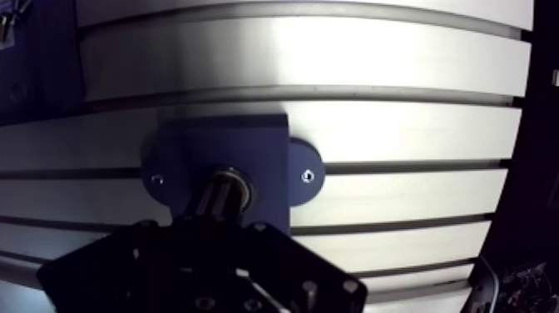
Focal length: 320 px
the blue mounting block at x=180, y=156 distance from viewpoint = 17.9 cm.
